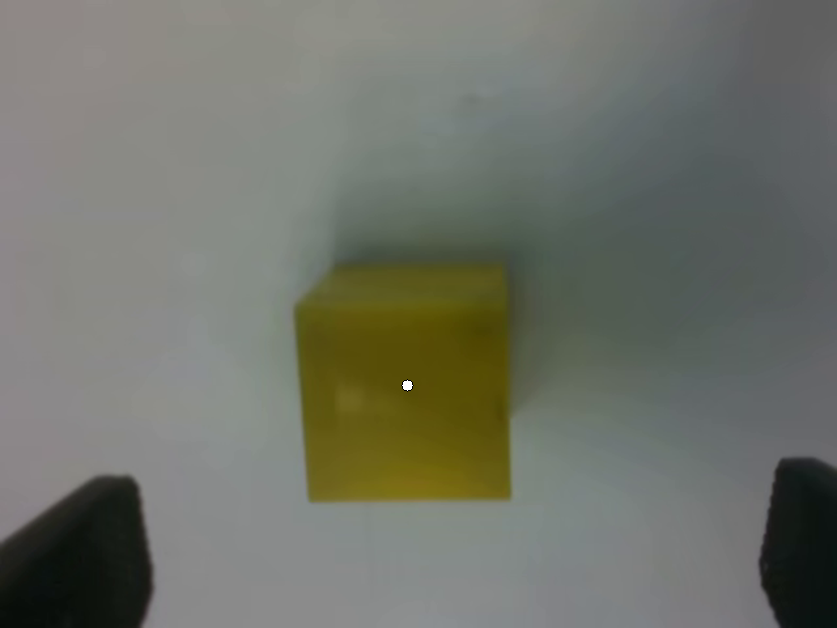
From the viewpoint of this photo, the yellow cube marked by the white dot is 6 inches away.
